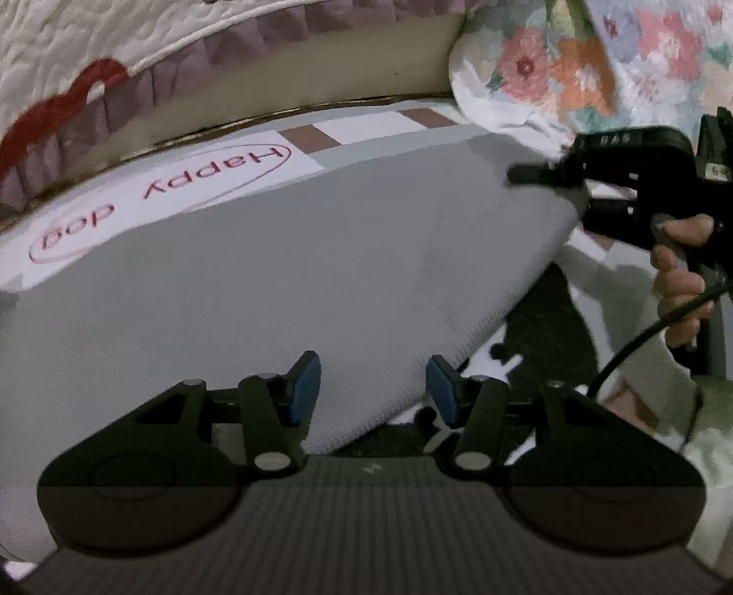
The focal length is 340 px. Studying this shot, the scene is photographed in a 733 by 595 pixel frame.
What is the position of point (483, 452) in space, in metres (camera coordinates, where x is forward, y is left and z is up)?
(0.063, -0.024, -0.035)

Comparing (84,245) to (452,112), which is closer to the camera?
(84,245)

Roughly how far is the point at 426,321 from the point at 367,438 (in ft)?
0.231

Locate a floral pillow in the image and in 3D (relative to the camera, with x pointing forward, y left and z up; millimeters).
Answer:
(573,60), at (482, -403, 448)

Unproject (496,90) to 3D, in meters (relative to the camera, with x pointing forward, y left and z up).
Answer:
(0.503, -0.221, 0.340)

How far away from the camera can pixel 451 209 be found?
249 millimetres

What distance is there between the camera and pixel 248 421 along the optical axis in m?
0.074

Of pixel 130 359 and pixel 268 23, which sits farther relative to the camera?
pixel 268 23

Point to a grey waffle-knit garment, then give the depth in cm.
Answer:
(284, 284), 19.4 cm

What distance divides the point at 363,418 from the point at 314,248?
0.369 ft

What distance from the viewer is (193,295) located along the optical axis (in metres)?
0.176

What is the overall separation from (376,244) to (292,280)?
61mm

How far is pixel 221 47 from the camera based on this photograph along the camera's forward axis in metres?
0.270

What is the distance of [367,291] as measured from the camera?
19.7 cm

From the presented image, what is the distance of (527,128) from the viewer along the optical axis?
0.483 metres

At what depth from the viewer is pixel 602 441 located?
0.195 feet

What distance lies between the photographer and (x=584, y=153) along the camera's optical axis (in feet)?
0.588

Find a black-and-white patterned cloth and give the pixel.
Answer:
(541, 330)

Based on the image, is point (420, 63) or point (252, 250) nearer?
point (252, 250)

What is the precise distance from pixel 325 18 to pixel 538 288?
0.365 meters
